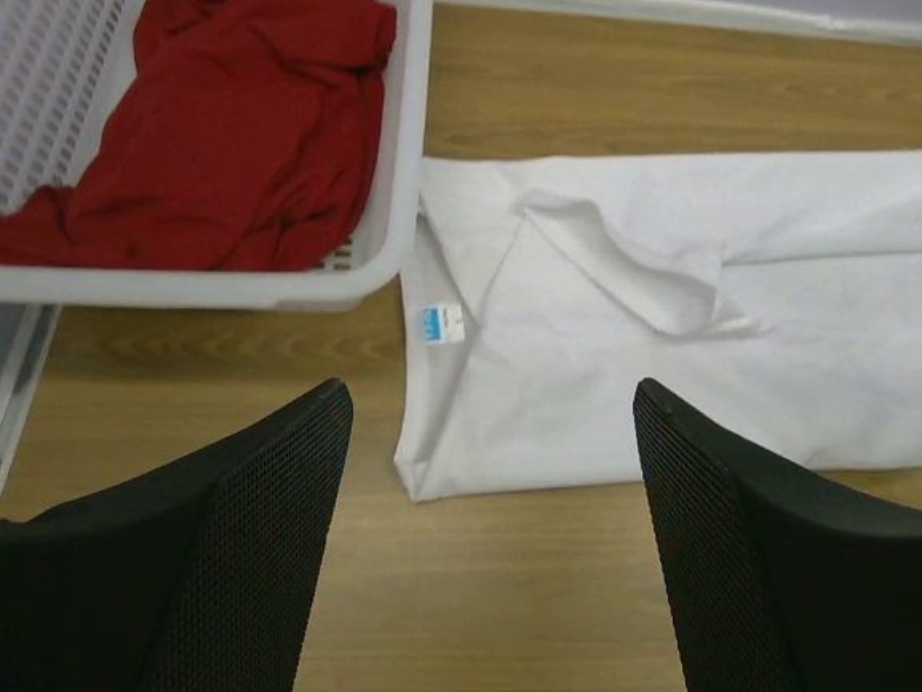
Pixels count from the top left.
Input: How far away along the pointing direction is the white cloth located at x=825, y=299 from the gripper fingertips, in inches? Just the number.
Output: 8.2
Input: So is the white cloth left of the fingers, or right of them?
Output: right
